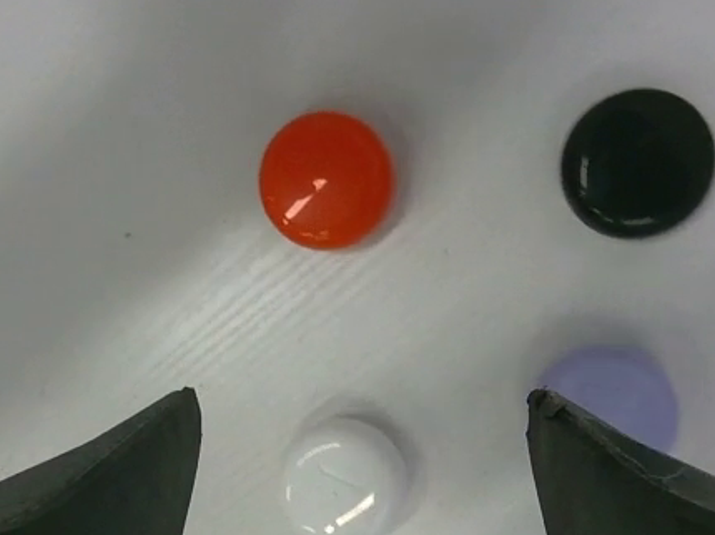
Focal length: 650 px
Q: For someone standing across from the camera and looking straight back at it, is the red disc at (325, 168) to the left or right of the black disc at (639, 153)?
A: Right
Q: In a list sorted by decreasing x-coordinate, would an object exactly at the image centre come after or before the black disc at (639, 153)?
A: After
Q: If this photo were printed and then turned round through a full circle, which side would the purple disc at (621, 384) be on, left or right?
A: Right
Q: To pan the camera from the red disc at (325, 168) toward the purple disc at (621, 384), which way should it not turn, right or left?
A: Left
